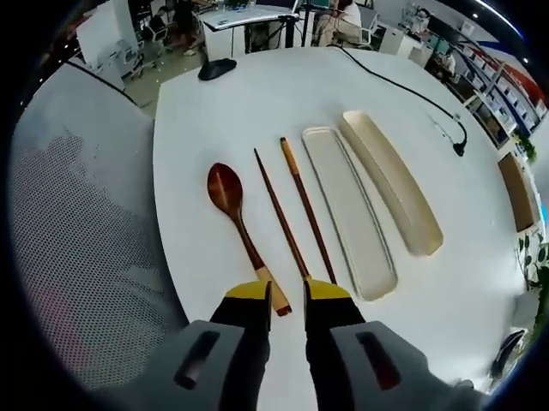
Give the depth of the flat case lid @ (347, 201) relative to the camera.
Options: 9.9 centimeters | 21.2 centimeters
21.2 centimeters
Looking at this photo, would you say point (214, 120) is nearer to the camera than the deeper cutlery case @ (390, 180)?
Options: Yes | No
No
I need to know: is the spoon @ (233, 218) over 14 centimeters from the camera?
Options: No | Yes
Yes
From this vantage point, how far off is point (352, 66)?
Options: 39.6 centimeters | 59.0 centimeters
39.6 centimeters
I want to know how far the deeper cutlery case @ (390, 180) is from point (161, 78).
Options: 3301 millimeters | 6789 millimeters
3301 millimeters
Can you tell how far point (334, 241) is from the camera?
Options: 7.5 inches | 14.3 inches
7.5 inches
